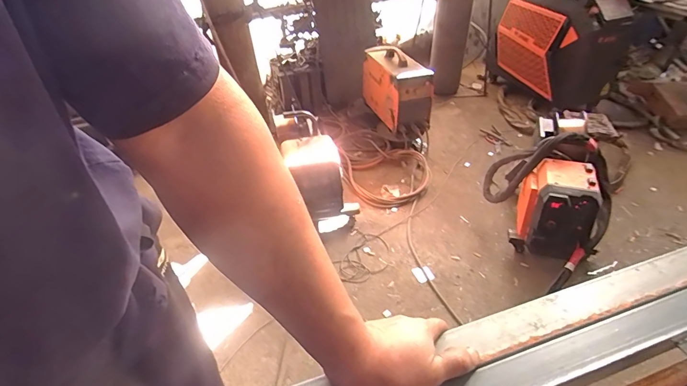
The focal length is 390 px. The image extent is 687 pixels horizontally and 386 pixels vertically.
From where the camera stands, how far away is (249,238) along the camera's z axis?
0.28 m

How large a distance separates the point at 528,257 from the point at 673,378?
1.32 meters

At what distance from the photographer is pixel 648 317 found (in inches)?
16.69

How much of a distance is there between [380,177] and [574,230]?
102.1 centimetres

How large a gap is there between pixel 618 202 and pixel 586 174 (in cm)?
73.1

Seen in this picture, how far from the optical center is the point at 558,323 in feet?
1.35

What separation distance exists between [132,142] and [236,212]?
0.08 meters

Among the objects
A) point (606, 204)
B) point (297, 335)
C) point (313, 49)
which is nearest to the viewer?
point (297, 335)

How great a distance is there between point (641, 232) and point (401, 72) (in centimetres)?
146.1

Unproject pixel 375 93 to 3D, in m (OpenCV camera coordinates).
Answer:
(0.202, -0.621, 2.404)

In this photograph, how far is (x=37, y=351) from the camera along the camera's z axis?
27.9cm

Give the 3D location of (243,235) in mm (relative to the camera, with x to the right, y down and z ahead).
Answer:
(-72, 30, 277)

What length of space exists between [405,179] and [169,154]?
1.99 meters

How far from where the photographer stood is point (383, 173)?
2.23 meters

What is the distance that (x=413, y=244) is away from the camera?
1716mm

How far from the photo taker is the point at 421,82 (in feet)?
7.13

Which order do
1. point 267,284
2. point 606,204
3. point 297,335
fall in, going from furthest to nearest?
1. point 606,204
2. point 297,335
3. point 267,284

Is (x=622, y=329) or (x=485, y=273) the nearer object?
(x=622, y=329)

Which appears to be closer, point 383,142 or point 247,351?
point 247,351

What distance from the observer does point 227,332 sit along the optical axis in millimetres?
1399

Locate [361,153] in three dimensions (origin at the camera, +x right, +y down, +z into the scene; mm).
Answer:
(113, -240, 2365)

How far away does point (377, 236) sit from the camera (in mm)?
1784

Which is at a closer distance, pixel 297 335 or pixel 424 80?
pixel 297 335
